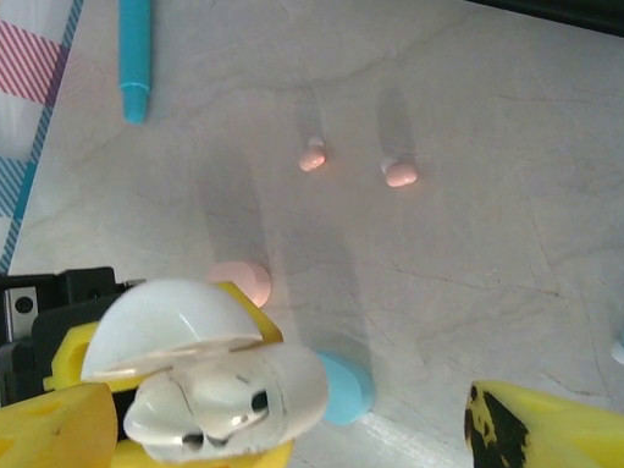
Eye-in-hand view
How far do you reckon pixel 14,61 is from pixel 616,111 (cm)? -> about 68.0 cm
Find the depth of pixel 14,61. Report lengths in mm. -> about 611 mm
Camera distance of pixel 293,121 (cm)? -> about 39.5 cm
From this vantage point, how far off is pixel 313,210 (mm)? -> about 377 mm
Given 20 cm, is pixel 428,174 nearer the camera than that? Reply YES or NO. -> NO
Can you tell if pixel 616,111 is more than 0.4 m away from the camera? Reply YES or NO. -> NO
